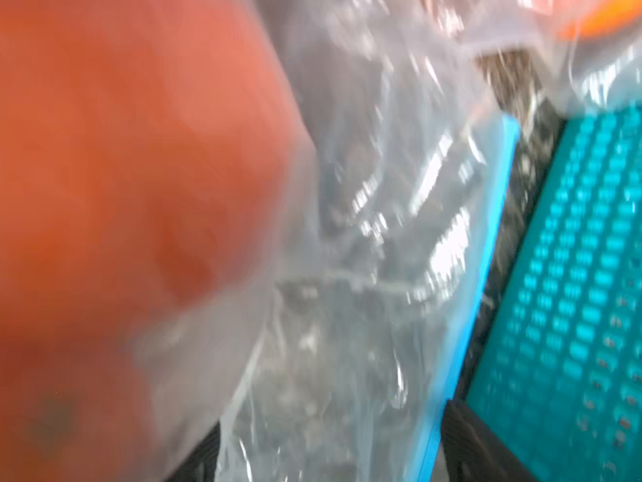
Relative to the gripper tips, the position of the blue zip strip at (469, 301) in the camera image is higher.
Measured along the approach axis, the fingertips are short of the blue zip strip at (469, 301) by 117 millimetres.
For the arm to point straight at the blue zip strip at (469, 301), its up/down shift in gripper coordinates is 53 millimetres down.
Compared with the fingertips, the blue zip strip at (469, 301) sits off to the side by 98 millimetres to the right.
